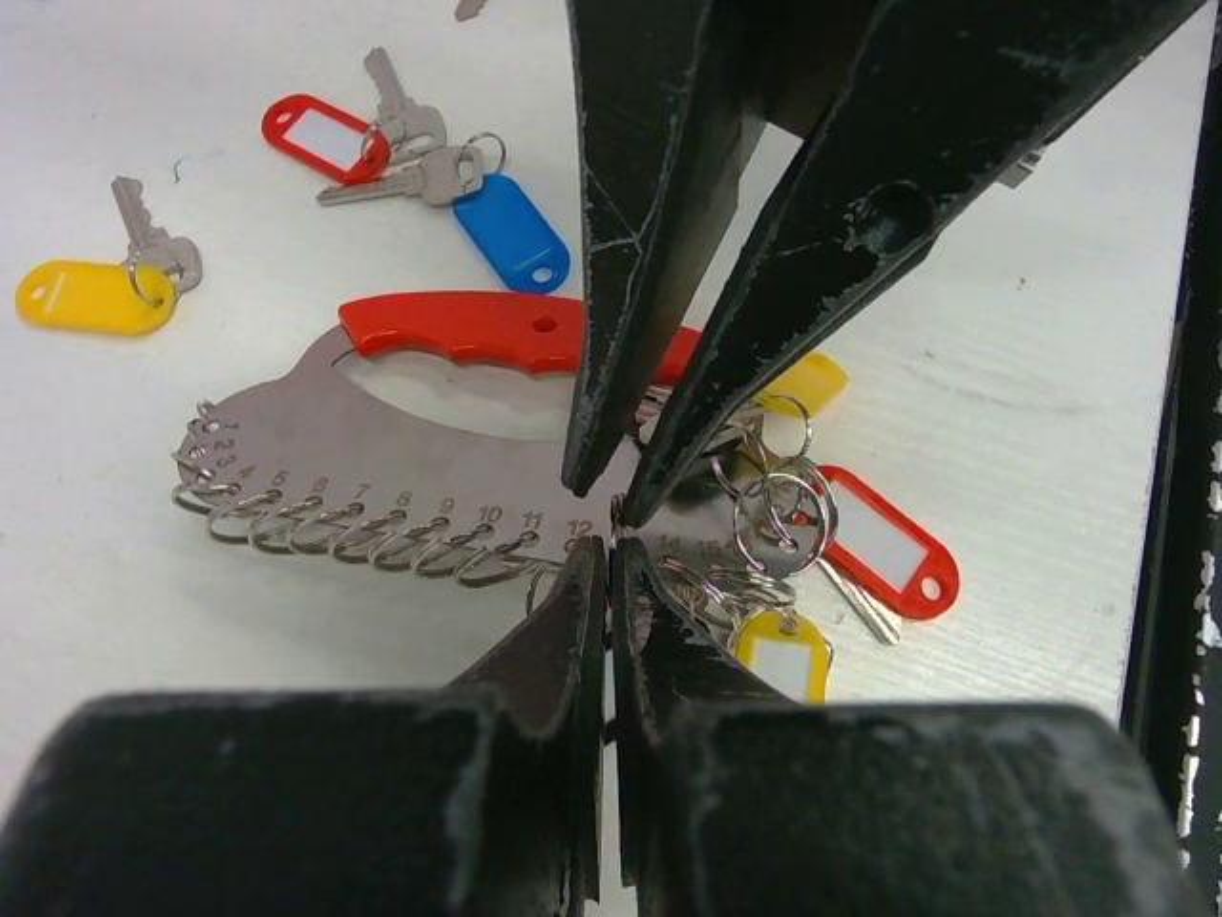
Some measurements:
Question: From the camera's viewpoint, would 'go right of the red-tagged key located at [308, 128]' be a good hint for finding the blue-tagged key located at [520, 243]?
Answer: yes

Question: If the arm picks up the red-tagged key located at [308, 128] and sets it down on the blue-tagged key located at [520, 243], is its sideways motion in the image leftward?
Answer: no

